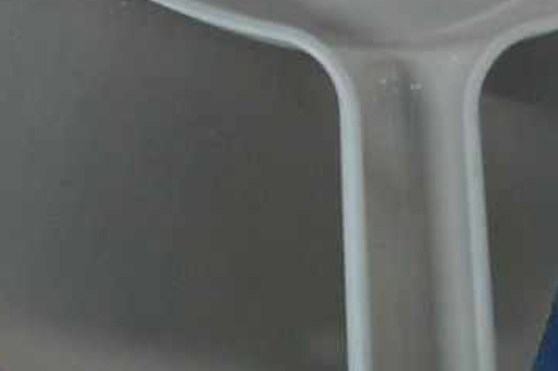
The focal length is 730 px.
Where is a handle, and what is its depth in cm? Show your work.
Location: (414, 208)
Endpoints: (347, 317), (491, 313)
Apparent size = √((491 - 347)² + (317 - 313)²) = 144 px
True size ≈ 2.9 cm
Distance = focal length × true size / apparent size = 730 × 2.9 / 144 = 14.7 cm
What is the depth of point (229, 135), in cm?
23.3
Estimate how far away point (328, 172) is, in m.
0.235
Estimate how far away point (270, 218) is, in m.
0.235
